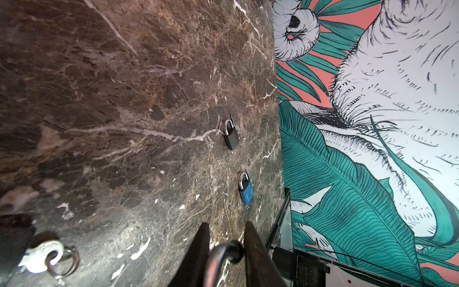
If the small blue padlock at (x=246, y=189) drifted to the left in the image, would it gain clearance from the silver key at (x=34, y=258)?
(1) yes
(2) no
2
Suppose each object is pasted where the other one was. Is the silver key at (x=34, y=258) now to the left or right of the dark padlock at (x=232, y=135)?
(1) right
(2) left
1
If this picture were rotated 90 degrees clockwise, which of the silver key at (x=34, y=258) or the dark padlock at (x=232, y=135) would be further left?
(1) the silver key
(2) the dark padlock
1
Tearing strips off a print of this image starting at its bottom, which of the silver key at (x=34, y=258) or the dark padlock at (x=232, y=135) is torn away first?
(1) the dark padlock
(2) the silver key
2
